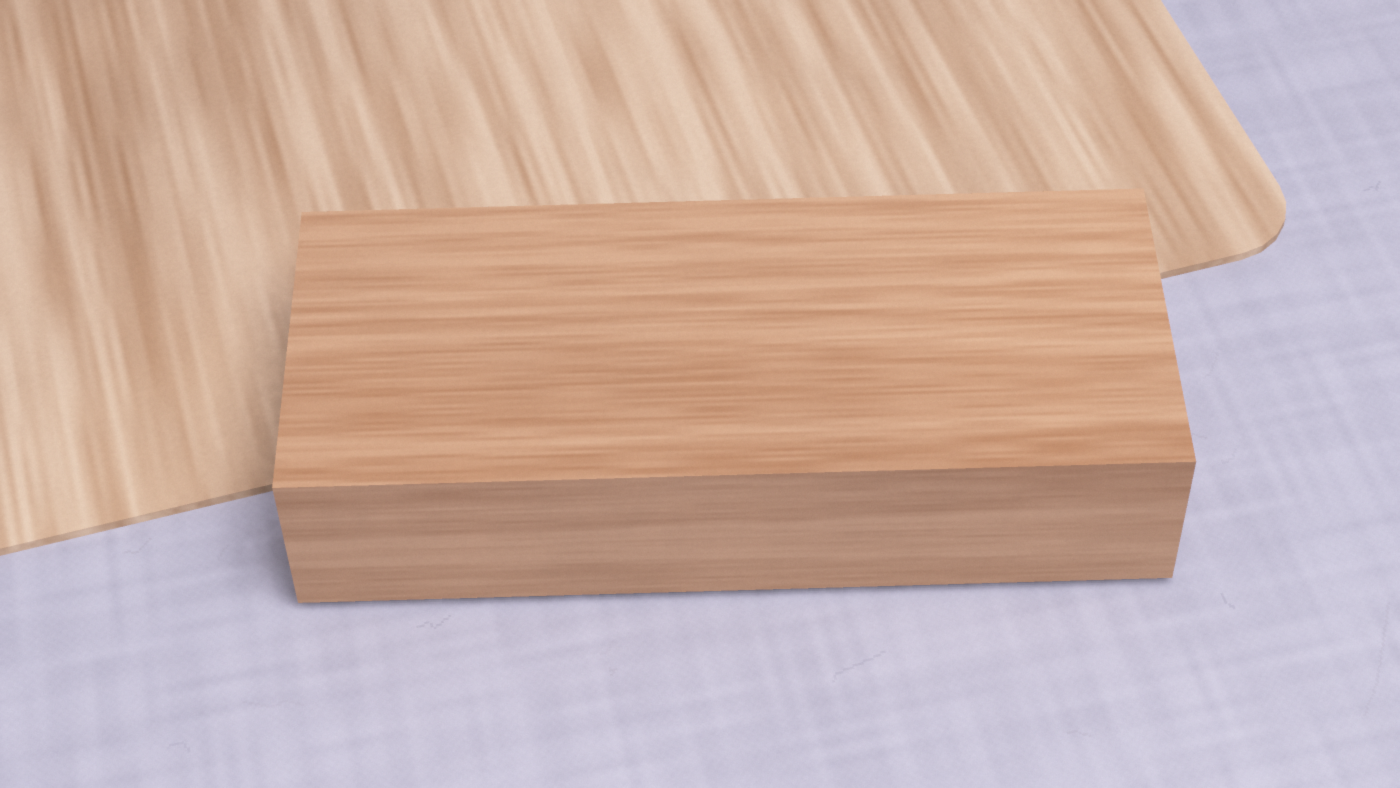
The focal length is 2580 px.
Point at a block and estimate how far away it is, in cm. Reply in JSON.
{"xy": [730, 397], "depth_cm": 33.2}
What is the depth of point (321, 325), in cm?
34.2
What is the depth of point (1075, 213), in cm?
35.3
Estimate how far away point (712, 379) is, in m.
0.334
